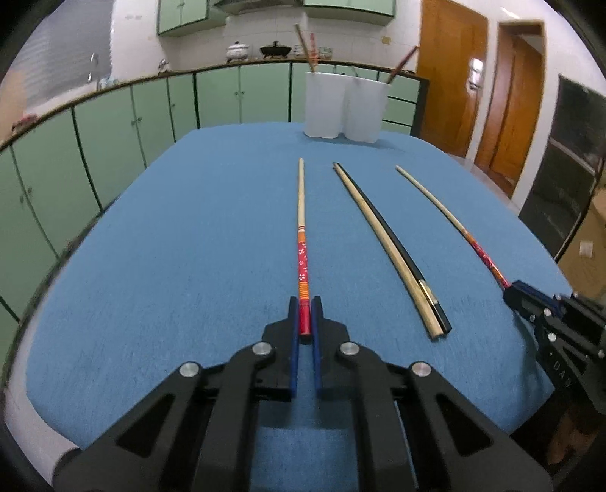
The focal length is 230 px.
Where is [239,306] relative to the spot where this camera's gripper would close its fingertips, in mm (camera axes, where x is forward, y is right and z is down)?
(0, -38, 0)

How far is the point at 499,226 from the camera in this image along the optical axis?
21.7 cm

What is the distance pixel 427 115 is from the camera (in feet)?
6.734

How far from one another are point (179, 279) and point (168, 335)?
0.042 metres

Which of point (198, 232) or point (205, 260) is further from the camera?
point (198, 232)

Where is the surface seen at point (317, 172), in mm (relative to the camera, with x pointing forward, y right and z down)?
(270, 15, -90)

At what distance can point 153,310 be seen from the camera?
0.398ft

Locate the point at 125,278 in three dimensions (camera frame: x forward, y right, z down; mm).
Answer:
(137, -136, 23)

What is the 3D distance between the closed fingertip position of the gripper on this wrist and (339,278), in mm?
34

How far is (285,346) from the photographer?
0.081 metres

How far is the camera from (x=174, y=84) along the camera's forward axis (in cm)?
136.5

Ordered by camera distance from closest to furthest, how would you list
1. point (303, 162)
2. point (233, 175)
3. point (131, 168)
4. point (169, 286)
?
point (169, 286) < point (233, 175) < point (303, 162) < point (131, 168)

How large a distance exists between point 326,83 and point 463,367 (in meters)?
0.407

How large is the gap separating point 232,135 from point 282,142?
0.374ft

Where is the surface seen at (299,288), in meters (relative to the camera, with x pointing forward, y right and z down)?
(0.141, -0.003, 0.025)

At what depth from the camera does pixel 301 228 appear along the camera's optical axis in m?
0.184

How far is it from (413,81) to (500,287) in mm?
2103

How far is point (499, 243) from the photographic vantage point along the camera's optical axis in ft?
0.627

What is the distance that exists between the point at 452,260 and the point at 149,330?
229 millimetres

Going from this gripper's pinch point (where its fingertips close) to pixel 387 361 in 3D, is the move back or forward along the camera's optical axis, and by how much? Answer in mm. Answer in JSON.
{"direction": "back", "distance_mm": 23}

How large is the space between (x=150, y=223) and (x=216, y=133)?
0.314 meters

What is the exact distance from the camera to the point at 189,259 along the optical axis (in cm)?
15.6

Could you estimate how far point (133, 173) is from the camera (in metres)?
1.226

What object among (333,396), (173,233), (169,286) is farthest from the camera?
(173,233)

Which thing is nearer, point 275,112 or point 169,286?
point 169,286

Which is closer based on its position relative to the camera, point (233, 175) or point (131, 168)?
point (233, 175)

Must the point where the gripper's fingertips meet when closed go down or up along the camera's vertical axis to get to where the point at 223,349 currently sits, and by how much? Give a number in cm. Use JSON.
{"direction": "down", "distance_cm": 1.9}
